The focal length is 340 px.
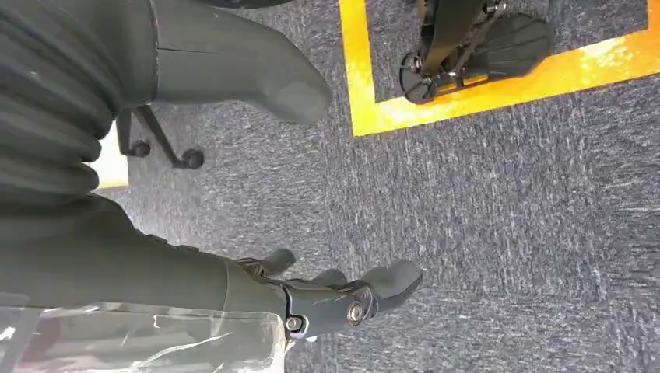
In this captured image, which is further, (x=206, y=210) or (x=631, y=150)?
(x=206, y=210)

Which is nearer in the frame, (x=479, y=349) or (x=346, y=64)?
(x=479, y=349)

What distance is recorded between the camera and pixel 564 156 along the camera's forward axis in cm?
53.2

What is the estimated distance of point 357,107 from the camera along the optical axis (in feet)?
2.48

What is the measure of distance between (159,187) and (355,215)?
2.856ft

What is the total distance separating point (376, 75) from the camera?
28.54 inches

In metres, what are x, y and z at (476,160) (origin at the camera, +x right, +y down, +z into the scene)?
(0.266, -0.052, 0.611)

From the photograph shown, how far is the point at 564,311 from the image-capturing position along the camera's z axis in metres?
0.55

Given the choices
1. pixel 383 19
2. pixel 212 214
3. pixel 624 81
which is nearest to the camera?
pixel 624 81

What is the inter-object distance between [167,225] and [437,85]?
1085mm

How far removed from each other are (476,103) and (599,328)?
0.41 metres

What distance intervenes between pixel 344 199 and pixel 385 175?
12.2cm

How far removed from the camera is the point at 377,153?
73.2 centimetres

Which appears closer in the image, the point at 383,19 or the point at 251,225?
the point at 383,19

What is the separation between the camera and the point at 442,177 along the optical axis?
0.65 metres

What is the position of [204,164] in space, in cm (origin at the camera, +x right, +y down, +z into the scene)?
(-41.5, -8.1, 110.5)

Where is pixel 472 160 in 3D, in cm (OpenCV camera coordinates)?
(25.9, -5.2, 61.6)

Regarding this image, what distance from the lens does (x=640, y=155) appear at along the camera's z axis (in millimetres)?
479

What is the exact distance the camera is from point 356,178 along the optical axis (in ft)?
2.52

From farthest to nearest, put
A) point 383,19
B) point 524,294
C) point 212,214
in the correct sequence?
point 212,214 > point 383,19 > point 524,294

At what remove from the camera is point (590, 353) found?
530 millimetres

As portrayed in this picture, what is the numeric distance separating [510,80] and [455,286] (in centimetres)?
38.8

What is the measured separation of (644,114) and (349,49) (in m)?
0.54
